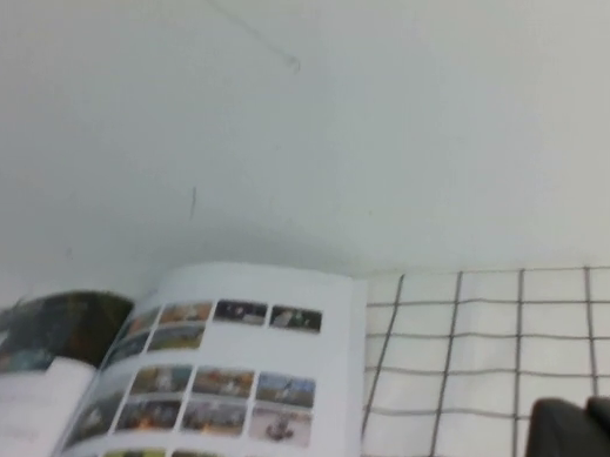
The camera sees the photo-grid leaf near x=222, y=409 at a depth of 18.1 inches.
The distance between the lens and the surface at x=182, y=340 is 20.3 inches.
Between the surface at x=61, y=206 and the photo-grid leaf near x=222, y=409, the distance is 10.9 inches.
Between the surface at x=257, y=78 and the surface at x=95, y=99, the distance is 5.4 inches.
The surface at x=581, y=264 appears at a camera distance of 21.8 inches.
Seen from the camera, the surface at x=74, y=82 lies at a depth of 22.5 inches.
The depth of the surface at x=61, y=206 exceeds that of the surface at x=347, y=149 by 3.3 inches.
The depth of the surface at x=257, y=78 is 21.2 inches.
